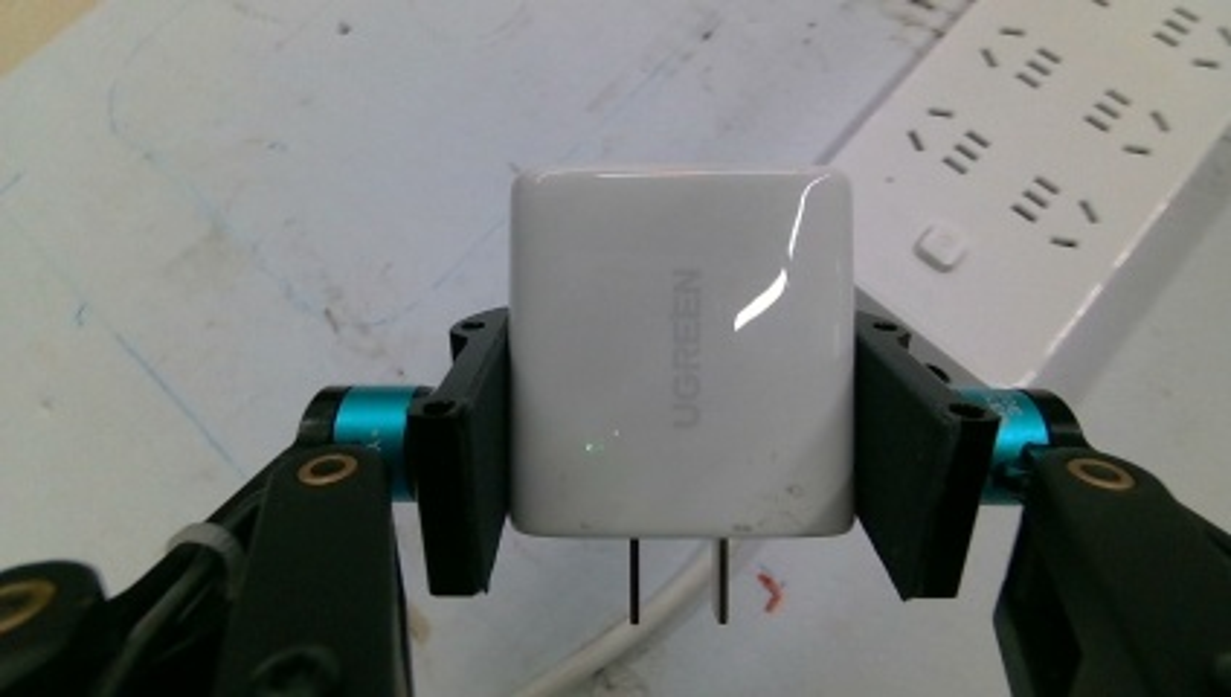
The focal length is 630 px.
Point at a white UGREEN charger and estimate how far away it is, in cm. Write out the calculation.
Position in the image: (680, 303)
Edge pixels: (682, 169), (682, 535)
Apparent size = 535 - 169 = 366 px
Physical size ~ 5.3 cm
Distance from the camera = focal length * physical size / apparent size = 630 * 5.3 / 366 = 9.1 cm
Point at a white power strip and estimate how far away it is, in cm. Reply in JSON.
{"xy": [1020, 164], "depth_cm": 19.8}
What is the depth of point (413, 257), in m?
0.230
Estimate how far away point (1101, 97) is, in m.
0.203
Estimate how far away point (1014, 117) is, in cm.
20.2
